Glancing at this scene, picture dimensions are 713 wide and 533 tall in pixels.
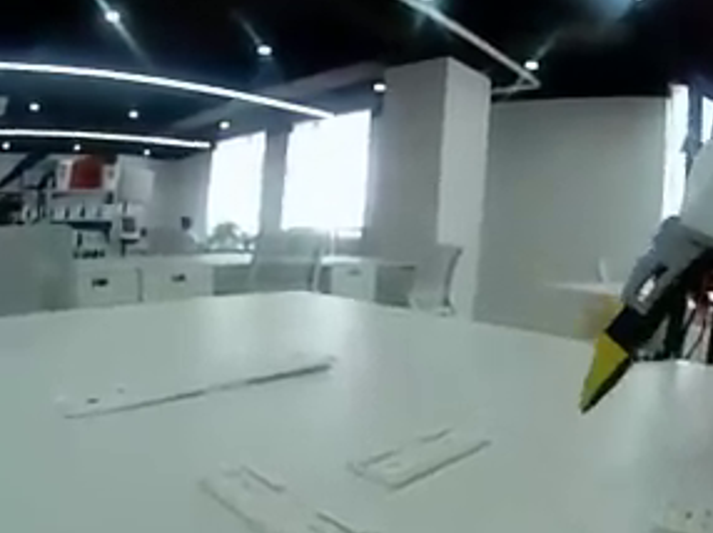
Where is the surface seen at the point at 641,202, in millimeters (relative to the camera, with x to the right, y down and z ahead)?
(2370, -639, 4002)

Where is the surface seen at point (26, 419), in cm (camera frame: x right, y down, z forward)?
(-32.1, 12.5, 41.8)

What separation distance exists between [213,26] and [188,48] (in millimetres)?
507

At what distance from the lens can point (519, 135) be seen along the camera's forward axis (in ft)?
15.69

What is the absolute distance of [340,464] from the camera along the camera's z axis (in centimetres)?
34.4

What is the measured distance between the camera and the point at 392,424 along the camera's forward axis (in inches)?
17.24

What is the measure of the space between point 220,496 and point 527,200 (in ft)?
15.60

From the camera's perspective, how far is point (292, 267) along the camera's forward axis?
2817 mm

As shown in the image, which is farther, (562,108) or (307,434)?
(562,108)

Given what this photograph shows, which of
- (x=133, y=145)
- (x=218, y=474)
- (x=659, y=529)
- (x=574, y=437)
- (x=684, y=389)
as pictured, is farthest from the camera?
(x=133, y=145)

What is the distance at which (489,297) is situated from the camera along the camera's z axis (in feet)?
15.89

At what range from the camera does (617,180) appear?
13.631 ft

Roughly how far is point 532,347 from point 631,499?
0.57 m

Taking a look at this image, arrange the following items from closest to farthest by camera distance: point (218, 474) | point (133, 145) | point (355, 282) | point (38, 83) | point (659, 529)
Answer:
point (659, 529) → point (218, 474) → point (355, 282) → point (38, 83) → point (133, 145)

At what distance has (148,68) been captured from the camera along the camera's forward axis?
191.43 inches

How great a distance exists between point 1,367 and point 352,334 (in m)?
0.57

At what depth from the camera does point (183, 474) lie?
1.039ft

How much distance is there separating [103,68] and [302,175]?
8.859 feet

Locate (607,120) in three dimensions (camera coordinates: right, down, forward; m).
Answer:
(2.166, -1.407, 4.248)

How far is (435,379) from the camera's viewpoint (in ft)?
1.99

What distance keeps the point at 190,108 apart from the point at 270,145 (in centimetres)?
113.2

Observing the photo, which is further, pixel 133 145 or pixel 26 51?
pixel 133 145

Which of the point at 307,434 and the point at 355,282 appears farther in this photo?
the point at 355,282
